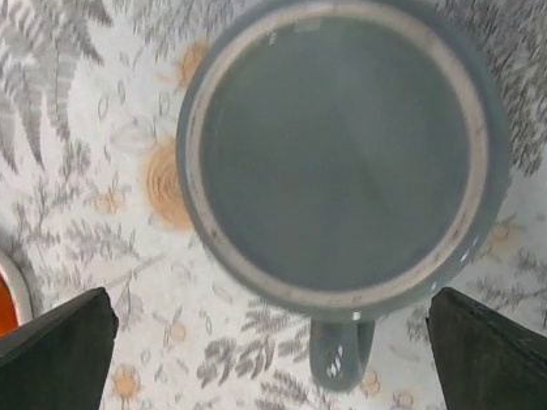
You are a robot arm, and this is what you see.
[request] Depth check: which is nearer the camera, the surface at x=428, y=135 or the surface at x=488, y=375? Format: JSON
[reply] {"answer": "surface at x=488, y=375"}
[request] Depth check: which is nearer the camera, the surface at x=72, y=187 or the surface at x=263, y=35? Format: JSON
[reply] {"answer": "surface at x=263, y=35"}
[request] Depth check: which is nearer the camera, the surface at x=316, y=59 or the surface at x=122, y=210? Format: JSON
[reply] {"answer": "surface at x=316, y=59"}
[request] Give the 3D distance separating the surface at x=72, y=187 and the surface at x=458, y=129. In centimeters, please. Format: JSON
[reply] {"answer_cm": 21.3}
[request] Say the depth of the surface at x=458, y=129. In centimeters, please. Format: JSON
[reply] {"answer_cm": 15.5}
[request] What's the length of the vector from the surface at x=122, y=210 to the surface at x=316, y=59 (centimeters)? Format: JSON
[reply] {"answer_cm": 16.0}
